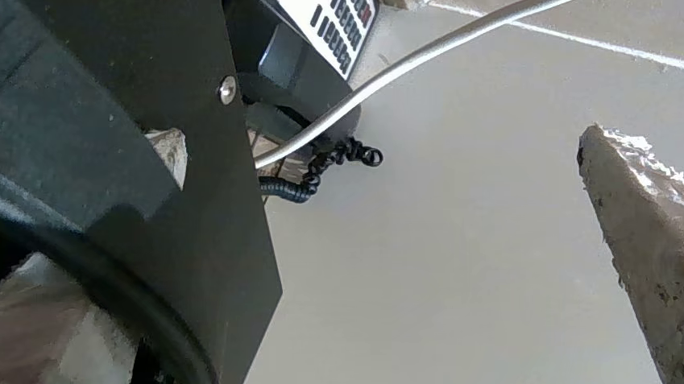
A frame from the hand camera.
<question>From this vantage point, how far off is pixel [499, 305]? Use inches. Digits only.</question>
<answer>16.6</answer>
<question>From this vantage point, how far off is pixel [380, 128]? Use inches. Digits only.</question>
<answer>18.7</answer>
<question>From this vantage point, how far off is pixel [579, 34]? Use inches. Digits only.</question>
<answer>16.9</answer>
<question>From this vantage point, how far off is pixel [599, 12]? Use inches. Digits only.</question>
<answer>15.4</answer>
